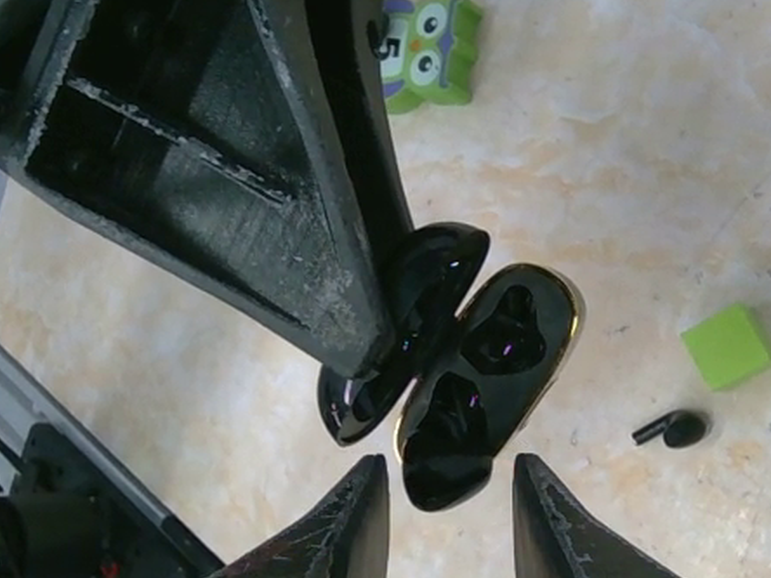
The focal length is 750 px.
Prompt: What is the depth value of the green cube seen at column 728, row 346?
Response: I'd say 279 millimeters.

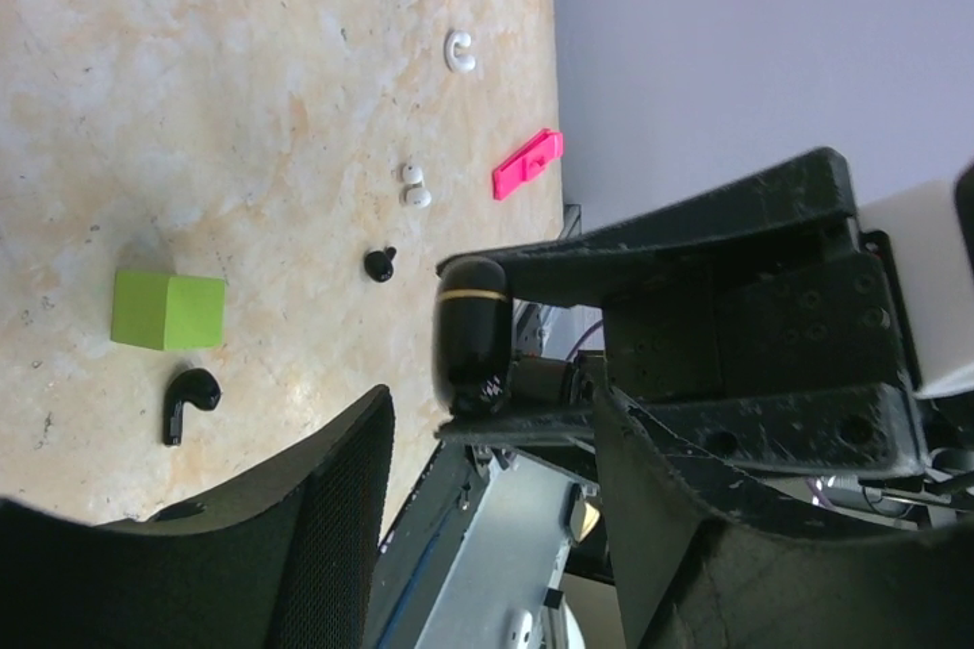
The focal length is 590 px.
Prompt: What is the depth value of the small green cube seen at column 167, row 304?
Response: I'd say 192 millimeters.

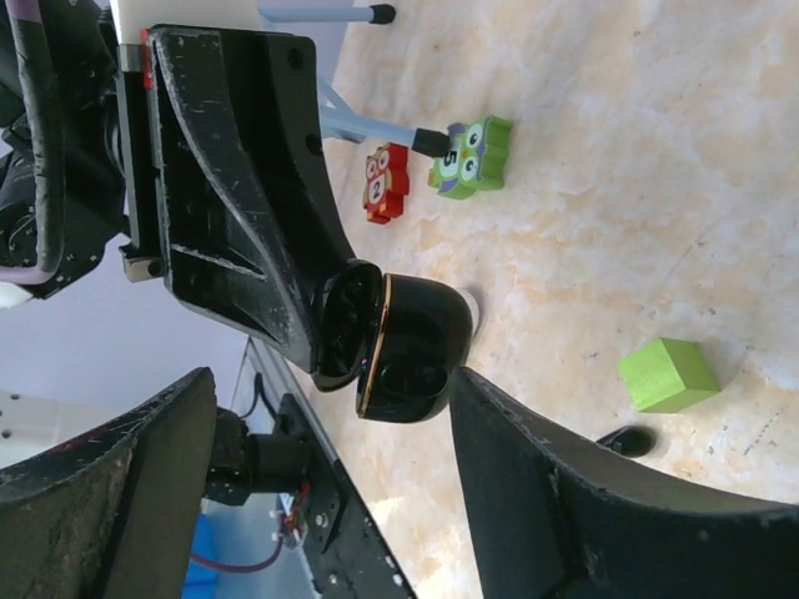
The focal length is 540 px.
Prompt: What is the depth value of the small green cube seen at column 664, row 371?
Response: I'd say 229 millimeters.

